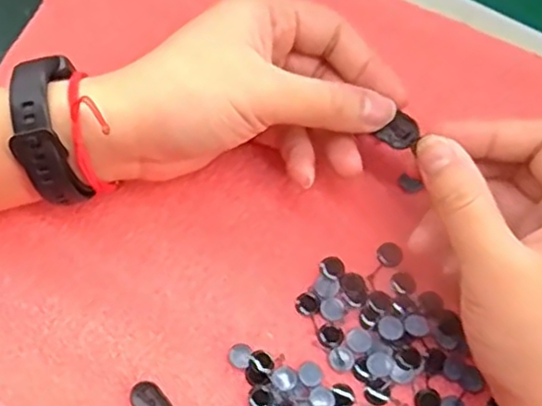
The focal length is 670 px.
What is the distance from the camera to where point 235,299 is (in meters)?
0.304

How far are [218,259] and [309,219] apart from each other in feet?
0.151

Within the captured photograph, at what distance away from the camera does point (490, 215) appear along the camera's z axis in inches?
10.17

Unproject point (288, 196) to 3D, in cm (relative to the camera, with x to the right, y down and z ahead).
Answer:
(0.7, -0.3, 32.1)

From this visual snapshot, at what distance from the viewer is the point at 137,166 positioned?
0.280 metres

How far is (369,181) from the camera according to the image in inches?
12.94

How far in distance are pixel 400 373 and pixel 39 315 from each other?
16.2cm

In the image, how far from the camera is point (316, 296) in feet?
1.007

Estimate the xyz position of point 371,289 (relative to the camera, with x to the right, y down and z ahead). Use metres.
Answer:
(0.044, 0.039, 0.309)

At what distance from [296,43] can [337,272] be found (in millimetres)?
102

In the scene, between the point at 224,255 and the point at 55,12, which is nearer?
the point at 224,255

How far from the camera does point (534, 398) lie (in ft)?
0.818

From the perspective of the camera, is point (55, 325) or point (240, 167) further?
point (240, 167)

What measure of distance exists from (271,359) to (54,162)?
12.5 cm

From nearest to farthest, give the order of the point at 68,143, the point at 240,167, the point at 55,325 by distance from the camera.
1. the point at 68,143
2. the point at 55,325
3. the point at 240,167

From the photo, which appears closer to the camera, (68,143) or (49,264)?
(68,143)

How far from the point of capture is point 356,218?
321mm

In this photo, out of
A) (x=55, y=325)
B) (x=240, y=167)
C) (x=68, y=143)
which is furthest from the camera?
(x=240, y=167)

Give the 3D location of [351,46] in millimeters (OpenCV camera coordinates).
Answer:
(33, -66, 299)

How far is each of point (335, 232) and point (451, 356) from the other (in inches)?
2.90

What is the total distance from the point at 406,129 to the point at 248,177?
0.242 feet

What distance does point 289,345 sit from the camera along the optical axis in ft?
0.979

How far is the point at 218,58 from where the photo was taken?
26.6 centimetres
